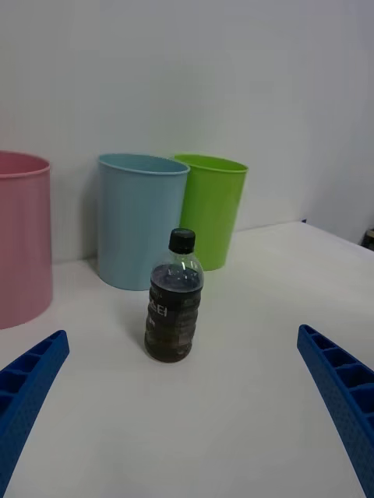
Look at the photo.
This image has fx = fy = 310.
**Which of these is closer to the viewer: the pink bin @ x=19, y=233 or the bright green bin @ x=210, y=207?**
Between the bright green bin @ x=210, y=207 and the pink bin @ x=19, y=233, the nearer to the camera turns out to be the pink bin.

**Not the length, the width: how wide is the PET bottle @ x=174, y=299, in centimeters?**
The true width of the PET bottle @ x=174, y=299 is 6.7cm.

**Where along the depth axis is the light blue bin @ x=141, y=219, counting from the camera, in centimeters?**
The light blue bin @ x=141, y=219 is at a depth of 50.3cm.

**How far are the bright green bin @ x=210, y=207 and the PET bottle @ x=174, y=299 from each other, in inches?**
The bright green bin @ x=210, y=207 and the PET bottle @ x=174, y=299 sit about 10.9in from each other.

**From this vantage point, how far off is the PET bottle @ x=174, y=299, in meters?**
The range from the camera to the PET bottle @ x=174, y=299 is 0.373m.

